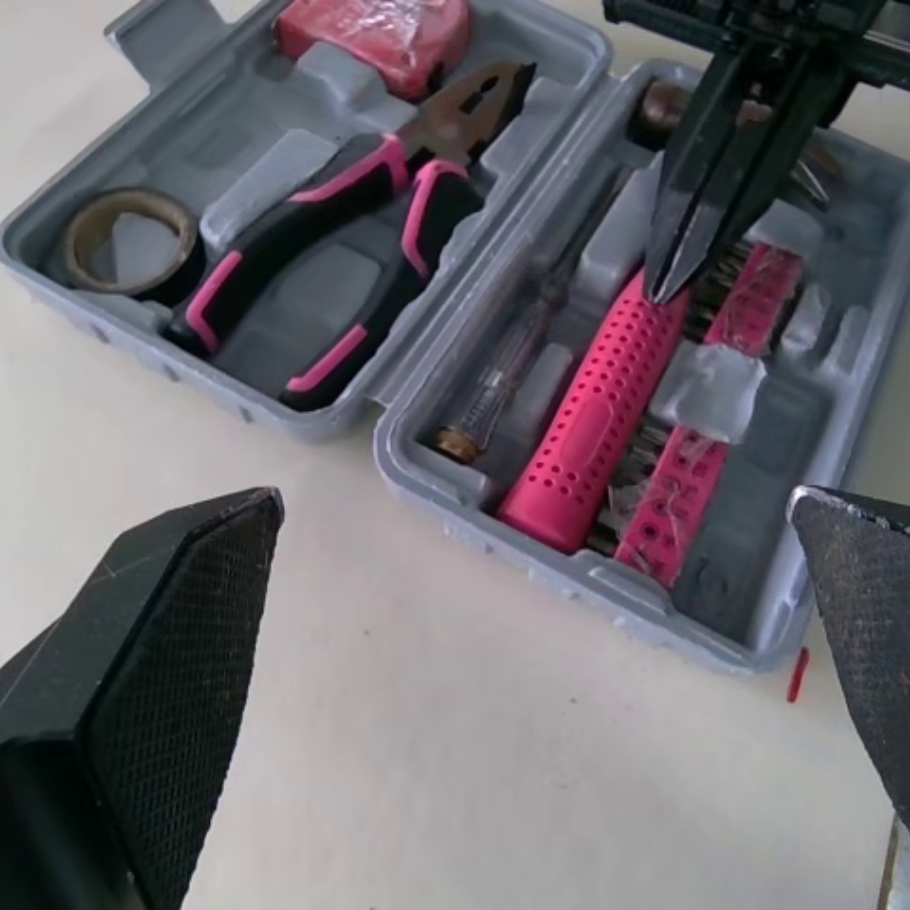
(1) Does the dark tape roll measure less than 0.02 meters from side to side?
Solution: nope
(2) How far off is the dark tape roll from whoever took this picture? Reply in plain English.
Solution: Maybe 0.228 meters.
